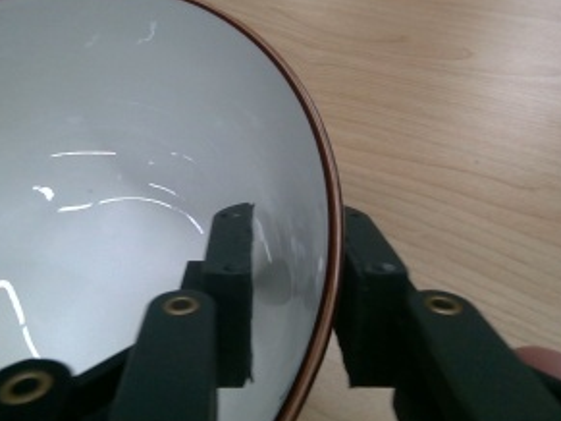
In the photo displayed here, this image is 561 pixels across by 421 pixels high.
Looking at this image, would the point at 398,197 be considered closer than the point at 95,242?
No

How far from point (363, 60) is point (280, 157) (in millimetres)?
182

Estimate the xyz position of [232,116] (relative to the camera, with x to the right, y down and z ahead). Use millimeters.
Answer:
(-16, -31, 137)

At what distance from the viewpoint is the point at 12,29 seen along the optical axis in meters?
0.131

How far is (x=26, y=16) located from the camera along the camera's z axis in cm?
12.9

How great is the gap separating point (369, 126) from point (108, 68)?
0.144 meters

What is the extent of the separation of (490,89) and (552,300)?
130mm

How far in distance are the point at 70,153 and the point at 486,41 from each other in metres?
0.258

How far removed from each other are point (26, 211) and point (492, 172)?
221 mm

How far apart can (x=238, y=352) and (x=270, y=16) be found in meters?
0.281

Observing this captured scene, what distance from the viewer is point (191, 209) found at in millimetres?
182

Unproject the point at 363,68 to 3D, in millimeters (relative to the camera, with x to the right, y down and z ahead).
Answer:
(52, -89, 267)

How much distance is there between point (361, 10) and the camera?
0.302 metres

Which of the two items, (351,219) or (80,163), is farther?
(80,163)

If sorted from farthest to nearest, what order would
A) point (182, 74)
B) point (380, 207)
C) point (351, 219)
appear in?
point (380, 207) → point (182, 74) → point (351, 219)

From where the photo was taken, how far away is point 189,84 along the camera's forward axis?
0.143m

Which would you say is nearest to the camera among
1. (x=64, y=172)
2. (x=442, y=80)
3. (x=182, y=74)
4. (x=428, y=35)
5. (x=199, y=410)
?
(x=199, y=410)

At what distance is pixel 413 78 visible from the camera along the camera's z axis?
0.852ft

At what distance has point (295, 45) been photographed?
0.283 metres

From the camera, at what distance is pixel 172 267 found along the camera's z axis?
180 mm

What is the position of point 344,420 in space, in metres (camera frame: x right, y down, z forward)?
(0.024, 0.078, 0.157)

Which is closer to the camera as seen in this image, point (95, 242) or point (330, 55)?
point (95, 242)

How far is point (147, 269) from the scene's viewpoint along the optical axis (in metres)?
0.180
